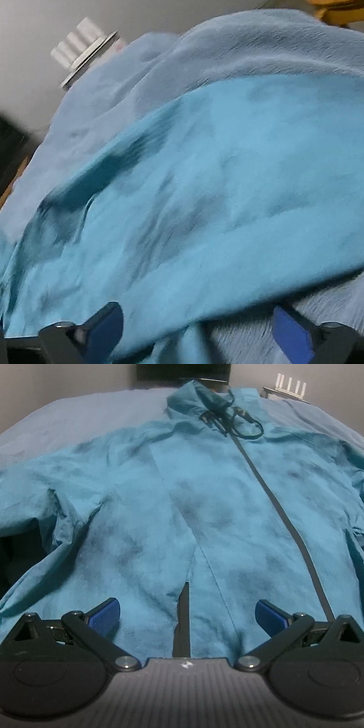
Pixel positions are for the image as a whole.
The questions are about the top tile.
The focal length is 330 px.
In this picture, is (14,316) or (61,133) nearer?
(14,316)

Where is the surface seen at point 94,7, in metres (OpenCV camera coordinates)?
(-0.525, -1.063, 1.747)

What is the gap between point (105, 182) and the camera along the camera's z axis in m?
0.43

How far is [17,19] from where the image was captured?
1.61 meters

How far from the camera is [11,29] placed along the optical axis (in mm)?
1615

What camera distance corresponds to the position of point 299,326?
0.09 metres

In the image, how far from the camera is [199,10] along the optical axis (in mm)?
1967

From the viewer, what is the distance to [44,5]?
1.64 m

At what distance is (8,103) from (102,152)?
5.605ft

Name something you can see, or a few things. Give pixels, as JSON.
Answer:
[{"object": "sleeve", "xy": [285, 185]}]

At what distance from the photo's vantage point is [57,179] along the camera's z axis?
2.297 feet

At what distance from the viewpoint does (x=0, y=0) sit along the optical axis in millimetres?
1524

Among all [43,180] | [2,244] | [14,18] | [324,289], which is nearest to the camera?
[324,289]

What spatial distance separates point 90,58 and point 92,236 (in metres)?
1.60

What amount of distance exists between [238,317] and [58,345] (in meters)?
0.09

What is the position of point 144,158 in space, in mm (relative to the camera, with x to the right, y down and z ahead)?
(-42, -27, 367)

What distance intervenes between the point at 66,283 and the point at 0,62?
174.9 cm
